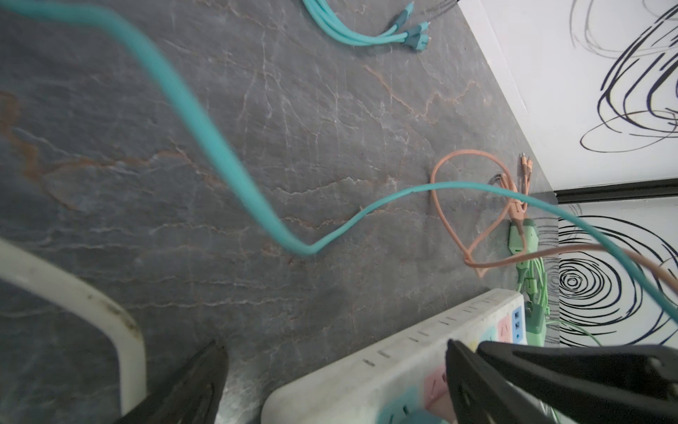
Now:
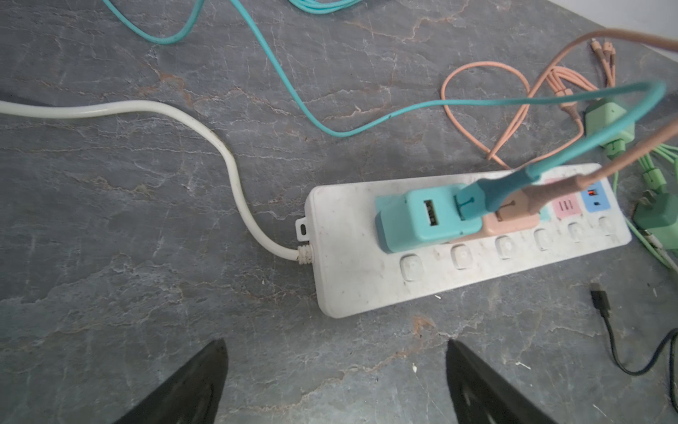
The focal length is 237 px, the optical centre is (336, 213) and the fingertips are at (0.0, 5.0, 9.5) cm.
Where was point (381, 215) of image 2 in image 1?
out of view
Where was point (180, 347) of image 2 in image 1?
out of view
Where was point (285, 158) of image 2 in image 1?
[252, 301]
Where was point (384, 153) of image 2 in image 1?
[380, 277]
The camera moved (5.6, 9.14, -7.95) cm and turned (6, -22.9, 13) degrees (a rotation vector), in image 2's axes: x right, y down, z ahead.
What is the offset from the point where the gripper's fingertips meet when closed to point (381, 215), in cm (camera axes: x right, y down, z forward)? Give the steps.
In image 1: out of view, so can't triangulate
Depth by eye ≈ 14.7 cm
Right of the camera = (x − centre x) × depth / focal length = (381 − 336) × 14.7 / 237 = 2.8 cm
Down from the camera = (y − centre y) × depth / focal length = (215 − 213) × 14.7 / 237 = 0.1 cm
Offset = (right, down, depth) − fingertips = (2.8, 0.1, 14.7) − (0.0, 5.0, 9.5) = (2.8, -4.9, 5.2) cm
Between the fingers? no
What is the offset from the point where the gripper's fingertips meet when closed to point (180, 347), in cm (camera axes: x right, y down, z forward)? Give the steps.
In image 1: out of view, so can't triangulate
Depth by eye ≈ 14.1 cm
Right of the camera ≈ -9.3 cm
Down from the camera ≈ 7.5 cm
Offset = (right, down, depth) − fingertips = (-9.3, 7.5, 14.1) − (0.0, 5.0, 9.5) = (-9.3, 2.5, 4.6) cm
Between the fingers? no
